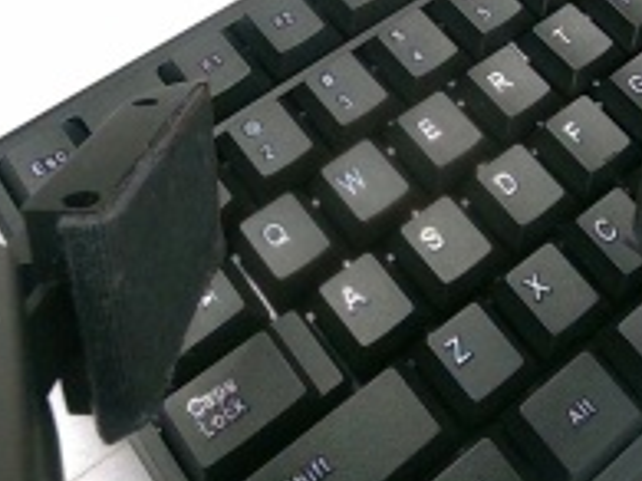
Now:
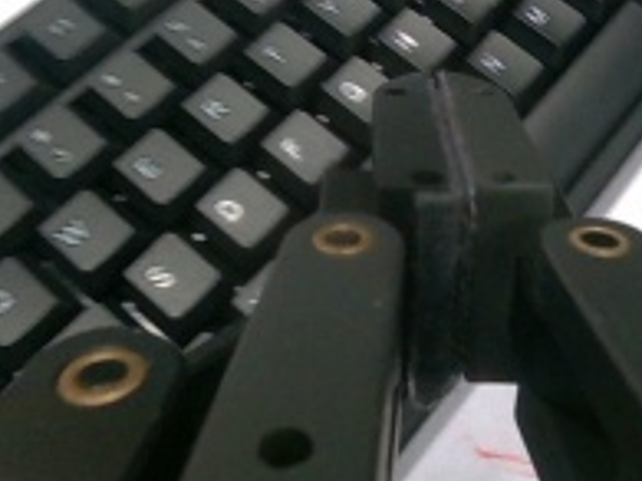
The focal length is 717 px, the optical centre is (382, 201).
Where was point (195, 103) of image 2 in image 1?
[480, 72]
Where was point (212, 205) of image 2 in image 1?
[490, 176]
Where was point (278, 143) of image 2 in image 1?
[561, 125]
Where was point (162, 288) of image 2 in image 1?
[434, 250]
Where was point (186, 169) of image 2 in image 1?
[465, 136]
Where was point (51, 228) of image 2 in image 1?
[333, 172]
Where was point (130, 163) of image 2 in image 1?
[413, 121]
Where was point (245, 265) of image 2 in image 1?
[518, 242]
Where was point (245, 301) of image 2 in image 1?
[517, 279]
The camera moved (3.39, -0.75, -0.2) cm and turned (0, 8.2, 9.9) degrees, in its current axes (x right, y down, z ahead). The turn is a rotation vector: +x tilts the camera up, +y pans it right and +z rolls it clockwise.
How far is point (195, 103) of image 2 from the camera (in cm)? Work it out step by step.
Same point in image 1: (480, 72)
Lens distortion: small
Corrected for the turn = (480, 72) rotated by (0, -8.2, -9.9) degrees = (354, 67)
Disparity in x = 354 − 195 = 159 px
Pixels from centre = 354 − 382 = -28 px
Depth = (focal length × move right − pixels from centre × move ahead) / disparity = (717 × 3.39 − (-28) × (-0.2)) / 159 = (2430.63 − 5.6) / 159 = 2425.03 / 159 = 15.3 cm
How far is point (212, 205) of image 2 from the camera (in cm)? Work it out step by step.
Same point in image 1: (490, 176)
Lens distortion: small
Corrected for the turn = (490, 176) rotated by (0, -8.2, -9.9) degrees = (381, 167)
Disparity in x = 381 − 212 = 169 px
Pixels from centre = 381 − 382 = -1 px
Depth = (focal length × move right − pixels from centre × move ahead) / disparity = (717 × 3.39 − (-1) × (-0.2)) / 169 = (2430.63 − 0.2) / 169 = 2430.43 / 169 = 14.4 cm
